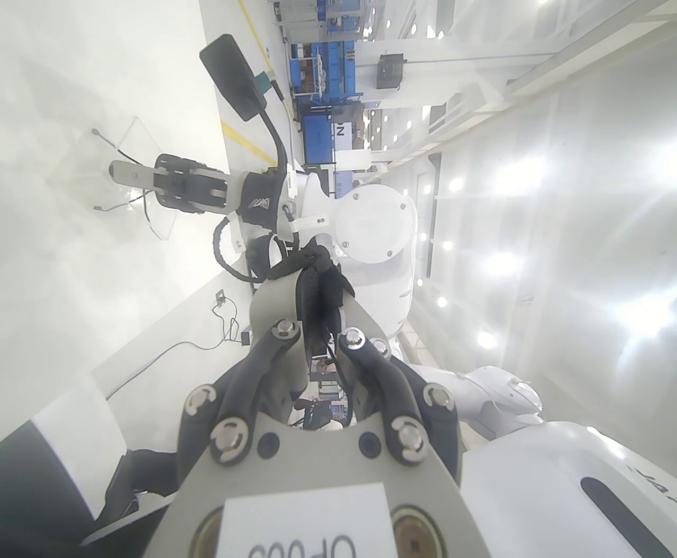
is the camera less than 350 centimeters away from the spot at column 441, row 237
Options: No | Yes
No

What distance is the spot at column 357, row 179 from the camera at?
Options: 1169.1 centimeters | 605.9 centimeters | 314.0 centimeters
605.9 centimeters

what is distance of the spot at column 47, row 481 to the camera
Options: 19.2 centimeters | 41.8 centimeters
41.8 centimeters

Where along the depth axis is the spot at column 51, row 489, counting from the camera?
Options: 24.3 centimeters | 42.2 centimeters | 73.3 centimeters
42.2 centimeters

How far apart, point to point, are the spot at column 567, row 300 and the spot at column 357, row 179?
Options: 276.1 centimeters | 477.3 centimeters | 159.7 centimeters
477.3 centimeters

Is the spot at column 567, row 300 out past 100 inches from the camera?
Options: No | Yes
Yes

